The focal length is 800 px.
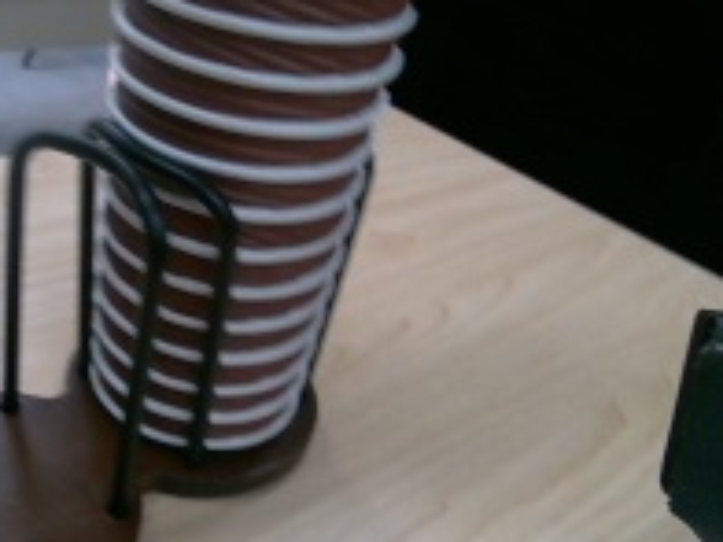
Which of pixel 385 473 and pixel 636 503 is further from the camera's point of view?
pixel 636 503

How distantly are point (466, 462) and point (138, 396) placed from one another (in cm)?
16.6

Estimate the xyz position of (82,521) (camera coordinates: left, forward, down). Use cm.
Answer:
(9.3, 25.4, 8.5)

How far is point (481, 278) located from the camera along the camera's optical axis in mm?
500

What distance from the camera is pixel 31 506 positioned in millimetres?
253

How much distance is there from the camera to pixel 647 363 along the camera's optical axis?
46.6 centimetres

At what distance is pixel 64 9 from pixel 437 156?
4.038 feet

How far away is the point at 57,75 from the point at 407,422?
7.540ft

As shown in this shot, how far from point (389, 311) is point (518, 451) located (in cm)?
10.7

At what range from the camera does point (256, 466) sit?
301 mm

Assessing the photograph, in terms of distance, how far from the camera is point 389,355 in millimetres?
408

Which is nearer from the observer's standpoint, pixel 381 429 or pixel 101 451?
pixel 101 451

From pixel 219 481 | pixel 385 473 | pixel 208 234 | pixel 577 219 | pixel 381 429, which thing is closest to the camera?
pixel 208 234

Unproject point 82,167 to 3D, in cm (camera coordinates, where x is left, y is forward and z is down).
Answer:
(9.5, 26.4, -3.6)

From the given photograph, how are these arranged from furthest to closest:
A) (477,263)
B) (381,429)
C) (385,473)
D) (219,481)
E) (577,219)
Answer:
(577,219), (477,263), (381,429), (385,473), (219,481)

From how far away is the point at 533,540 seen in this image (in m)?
0.325

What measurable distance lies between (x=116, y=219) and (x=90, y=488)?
0.096m

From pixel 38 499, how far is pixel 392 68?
0.595ft

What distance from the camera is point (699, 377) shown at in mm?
94

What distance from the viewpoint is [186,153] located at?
0.753ft

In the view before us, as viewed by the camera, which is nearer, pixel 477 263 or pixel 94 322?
pixel 94 322

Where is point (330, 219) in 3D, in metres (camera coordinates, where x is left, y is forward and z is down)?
(0.011, 0.263, -0.016)

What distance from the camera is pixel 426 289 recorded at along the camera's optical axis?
47.2 centimetres
